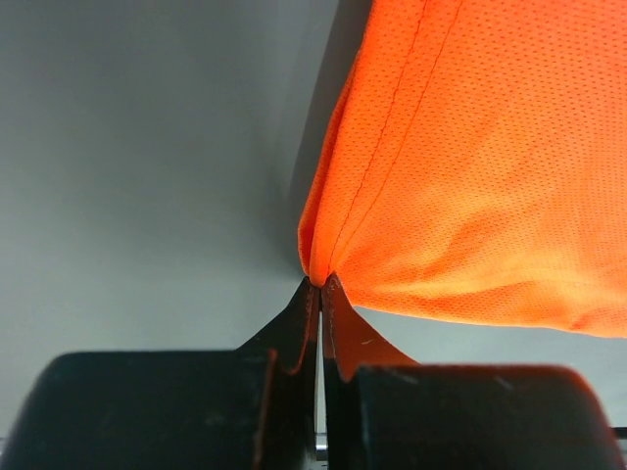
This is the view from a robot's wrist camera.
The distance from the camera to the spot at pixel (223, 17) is 79 millimeters.
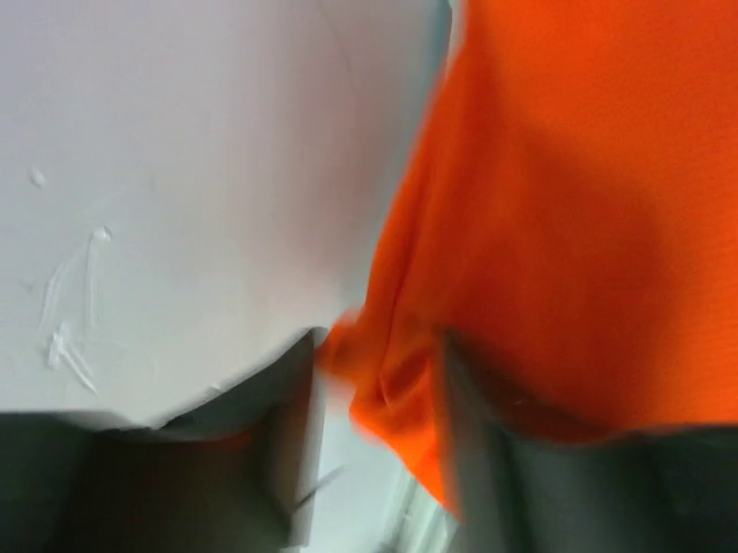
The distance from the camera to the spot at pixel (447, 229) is 135 millimeters.
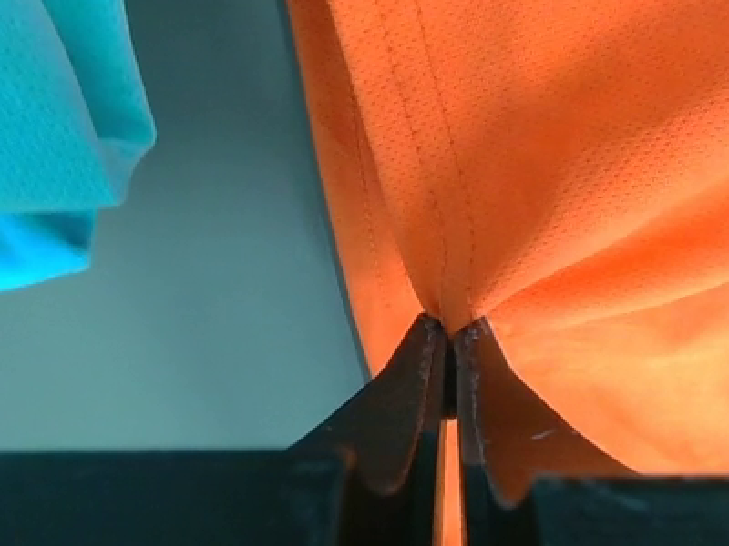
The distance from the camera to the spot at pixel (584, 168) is 143 millimeters.
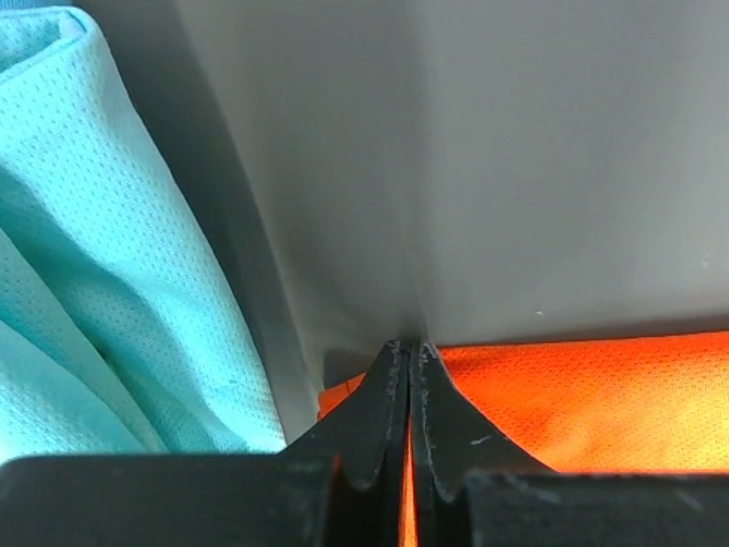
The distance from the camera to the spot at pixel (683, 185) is 108 millimeters.
